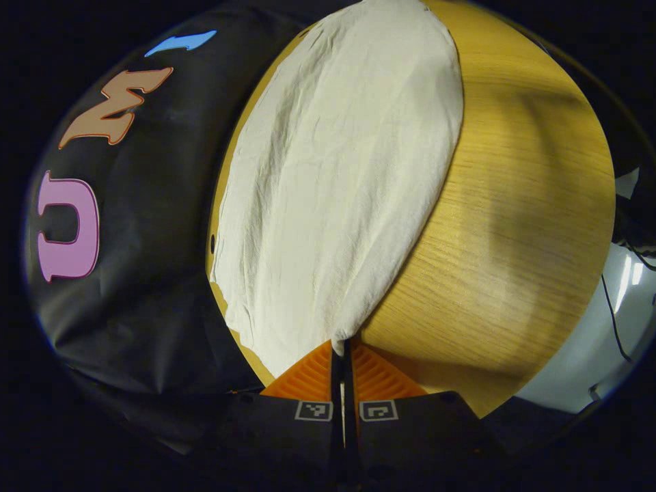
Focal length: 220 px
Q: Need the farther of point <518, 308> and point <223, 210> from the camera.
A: point <223, 210>
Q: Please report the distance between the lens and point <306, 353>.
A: 6.4 in
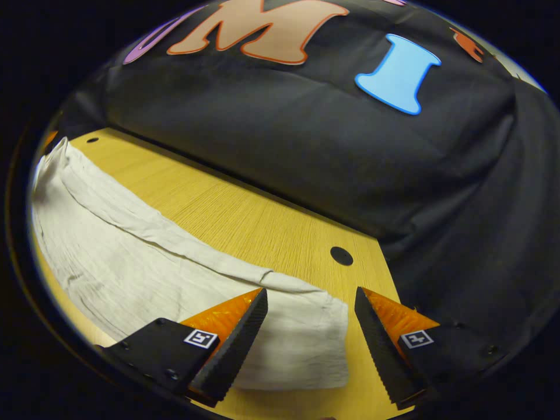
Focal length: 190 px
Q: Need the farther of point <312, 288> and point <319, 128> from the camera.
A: point <319, 128>
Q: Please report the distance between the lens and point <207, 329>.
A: 3.1 in
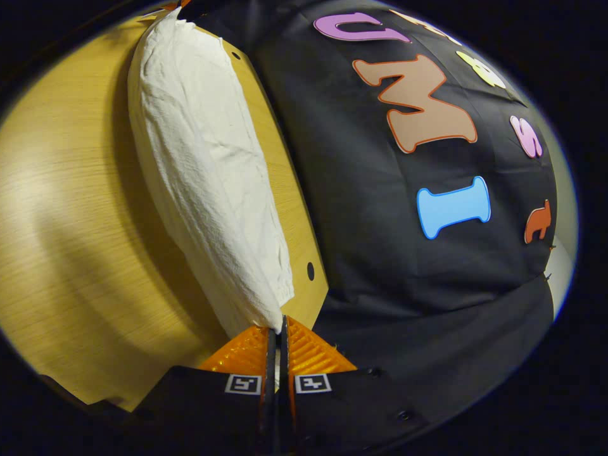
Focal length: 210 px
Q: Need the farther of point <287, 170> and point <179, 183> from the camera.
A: point <287, 170>
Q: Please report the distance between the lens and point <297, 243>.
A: 20.0 in
